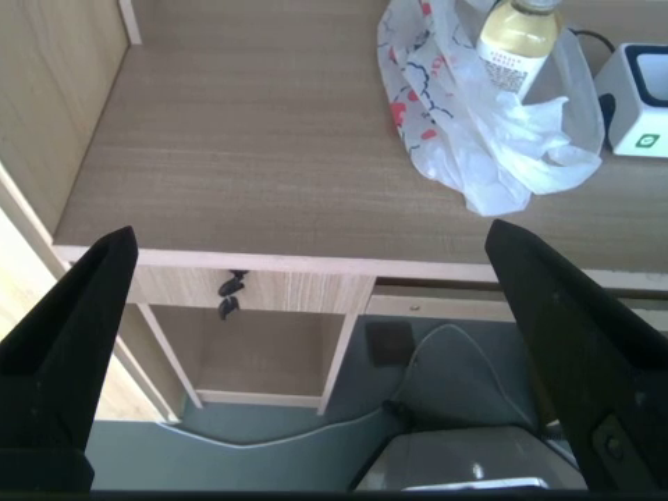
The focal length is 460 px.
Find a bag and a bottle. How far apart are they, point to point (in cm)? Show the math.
Bag: at (507, 150), depth: about 37.0 cm
Bottle: at (522, 28), depth: about 37.7 cm
Gap in the image plane: about 10.5 cm
Depth gap = 37.7 - 37.0 = 0.7 cm
Straight-line distance = sqrt(gap in the image plane^2 + depth gap^2) = sqrt(10.5^2 + 0.7^2) = 10.5 cm
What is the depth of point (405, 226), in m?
0.436
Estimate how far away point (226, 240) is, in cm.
42.5
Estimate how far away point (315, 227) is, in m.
0.433
